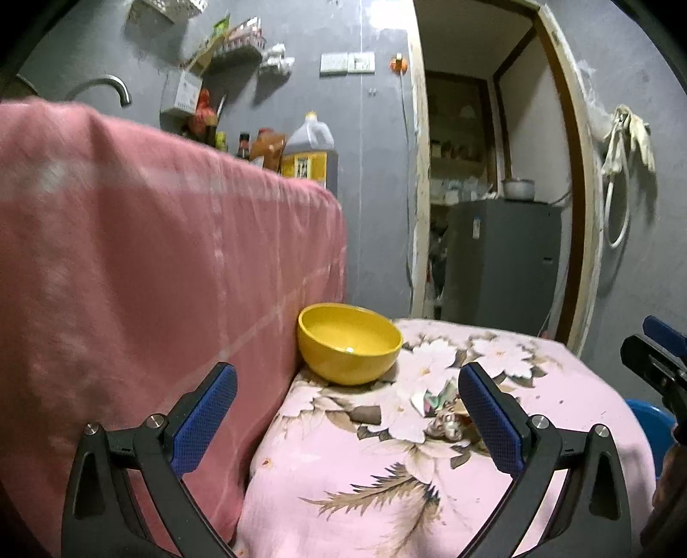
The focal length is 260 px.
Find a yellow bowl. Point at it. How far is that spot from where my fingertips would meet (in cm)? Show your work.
Where the fingertips would meet: at (344, 357), depth: about 13.1 cm
Yellow bowl: at (354, 353), depth: about 27.0 cm
Forward = object depth - fingertip depth = 27.0 - 13.1 = 13.9 cm
Right of the fingertips: about 1.0 cm
Down from the fingertips: about 3.2 cm
Distance = sqrt(forward^2 + right^2 + down^2) = sqrt(13.9^2 + 1.0^2 + 3.2^2) = 14.3 cm
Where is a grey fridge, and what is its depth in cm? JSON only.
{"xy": [502, 247], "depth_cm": 101.4}
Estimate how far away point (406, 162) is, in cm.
67.1
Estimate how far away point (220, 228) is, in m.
0.14
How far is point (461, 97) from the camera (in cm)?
158.1
